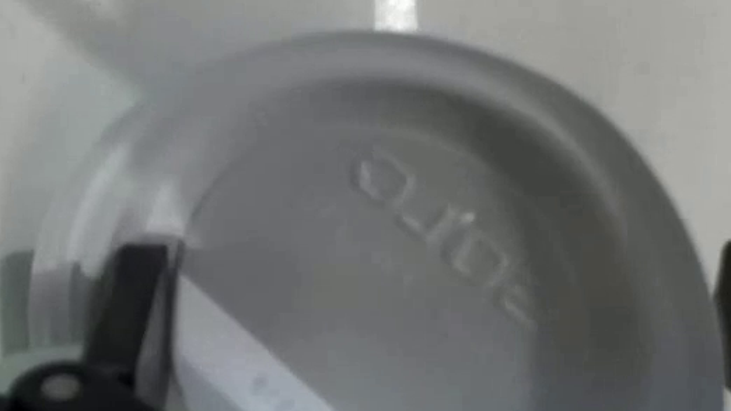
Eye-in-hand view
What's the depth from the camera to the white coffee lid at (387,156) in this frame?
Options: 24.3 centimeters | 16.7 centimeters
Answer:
16.7 centimeters
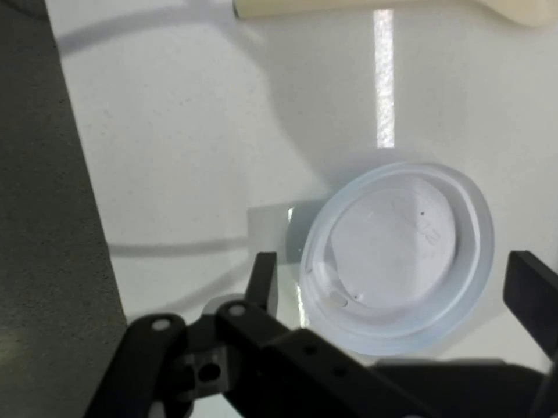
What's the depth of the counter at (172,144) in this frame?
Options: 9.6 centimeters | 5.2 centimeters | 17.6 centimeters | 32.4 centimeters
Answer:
17.6 centimeters
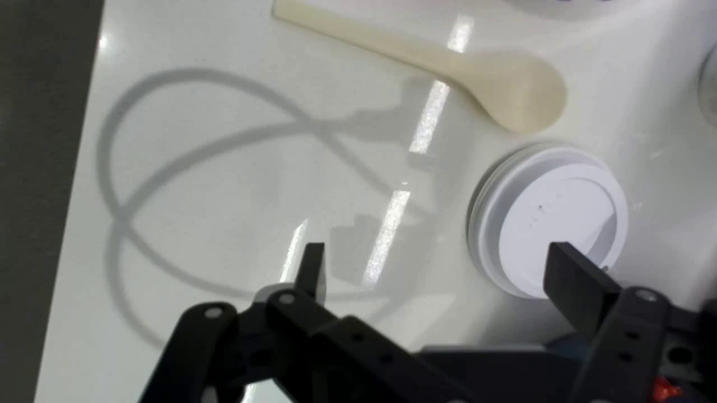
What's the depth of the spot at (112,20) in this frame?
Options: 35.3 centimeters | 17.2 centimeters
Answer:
17.2 centimeters
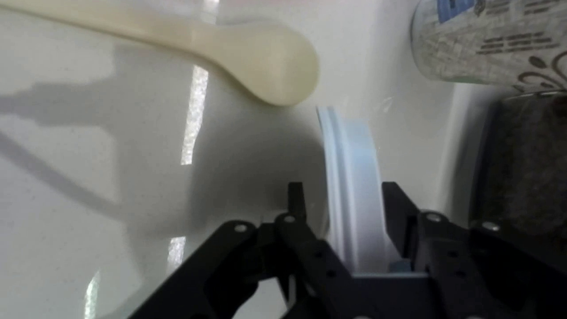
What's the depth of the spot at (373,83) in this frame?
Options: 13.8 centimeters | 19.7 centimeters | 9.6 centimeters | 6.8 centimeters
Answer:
19.7 centimeters
